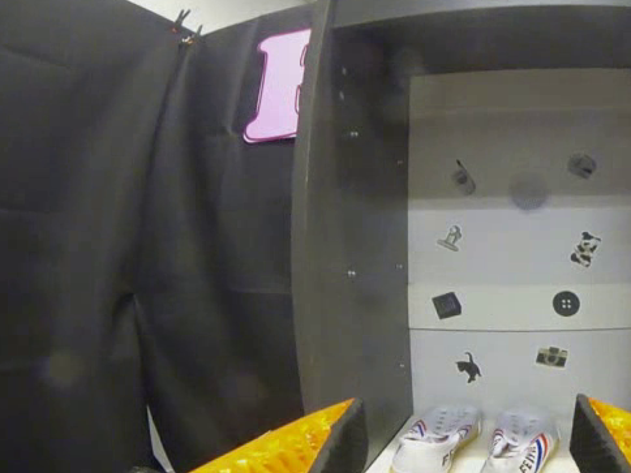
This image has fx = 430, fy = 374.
Q: Where along the depth axis is the grey shoe cabinet at (363, 180), counting from the camera in millimeters? Roughly is fine. Answer in a sentence.
A: It's 475 millimetres away.
Q: Where along the depth axis is the spot at (338, 185), counting from the camera in millimeters? Roughly is fine. Answer in a sentence.
A: It's 418 millimetres away.
Q: Where along the depth axis is the spot at (494, 198), counting from the camera in millimeters? Roughly is fine. Answer in a sentence.
A: It's 569 millimetres away.
Q: Where along the depth axis is the spot at (274, 291), counting from the camera in millimeters? Roughly is fine. Answer in a sentence.
A: It's 832 millimetres away.
Q: Where along the depth axis is the spot at (569, 181), counting from the camera in millimeters? Roughly is fine. Answer in a sentence.
A: It's 516 millimetres away.
Q: Where along the depth axis is the spot at (307, 91), counting from the camera in millimeters? Roughly is fine. Answer in a sentence.
A: It's 382 millimetres away.
